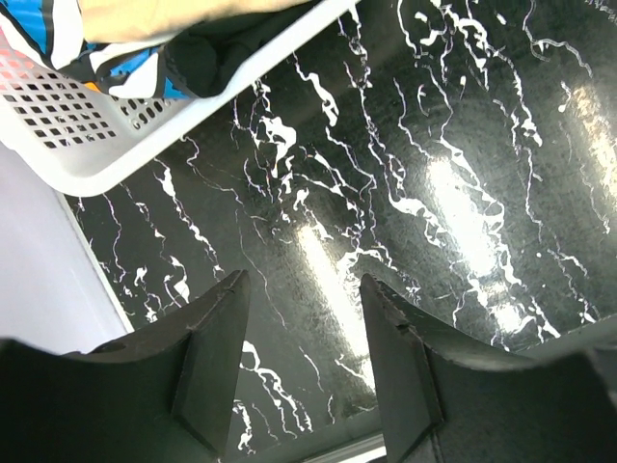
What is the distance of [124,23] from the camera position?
26.4 centimetres

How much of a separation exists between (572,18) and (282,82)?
259mm

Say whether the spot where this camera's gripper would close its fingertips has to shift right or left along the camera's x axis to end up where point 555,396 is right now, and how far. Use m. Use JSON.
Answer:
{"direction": "right", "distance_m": 0.029}

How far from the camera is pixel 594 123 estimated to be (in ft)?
1.084

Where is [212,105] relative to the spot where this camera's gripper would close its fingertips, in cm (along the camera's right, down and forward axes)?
(-6.6, -10.9, 11.2)

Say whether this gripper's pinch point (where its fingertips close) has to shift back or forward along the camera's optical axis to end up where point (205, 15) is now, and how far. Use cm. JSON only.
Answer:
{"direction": "forward", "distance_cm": 10.2}

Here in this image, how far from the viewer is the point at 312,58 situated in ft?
1.151

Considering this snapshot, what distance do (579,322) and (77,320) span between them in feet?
1.646

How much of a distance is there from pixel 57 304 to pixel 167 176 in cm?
17.1

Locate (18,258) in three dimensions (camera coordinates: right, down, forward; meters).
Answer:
(-0.283, 0.023, 0.361)

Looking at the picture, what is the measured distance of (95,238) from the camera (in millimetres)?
398

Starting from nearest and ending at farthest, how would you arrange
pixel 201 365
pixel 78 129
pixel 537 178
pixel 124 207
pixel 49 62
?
pixel 201 365, pixel 49 62, pixel 78 129, pixel 537 178, pixel 124 207

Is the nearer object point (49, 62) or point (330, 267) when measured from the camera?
point (49, 62)

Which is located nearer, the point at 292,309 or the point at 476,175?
the point at 476,175

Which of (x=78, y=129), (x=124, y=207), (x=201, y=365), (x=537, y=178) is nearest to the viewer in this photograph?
(x=201, y=365)

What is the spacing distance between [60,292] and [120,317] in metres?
0.065

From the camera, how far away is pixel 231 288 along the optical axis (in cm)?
12.1

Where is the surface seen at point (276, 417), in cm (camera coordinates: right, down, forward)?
(-3.6, 19.5, 39.9)

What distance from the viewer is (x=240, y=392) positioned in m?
0.400

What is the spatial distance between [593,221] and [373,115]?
8.81 inches

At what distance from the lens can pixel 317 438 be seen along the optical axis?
15.64 inches

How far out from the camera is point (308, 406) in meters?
0.394

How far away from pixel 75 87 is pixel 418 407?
0.395m

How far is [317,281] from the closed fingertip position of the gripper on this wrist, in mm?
229

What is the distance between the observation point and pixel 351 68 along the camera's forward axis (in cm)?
34.8

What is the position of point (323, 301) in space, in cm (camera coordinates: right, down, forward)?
(1.4, 6.7, 37.8)

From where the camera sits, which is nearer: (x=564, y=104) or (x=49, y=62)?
(x=49, y=62)
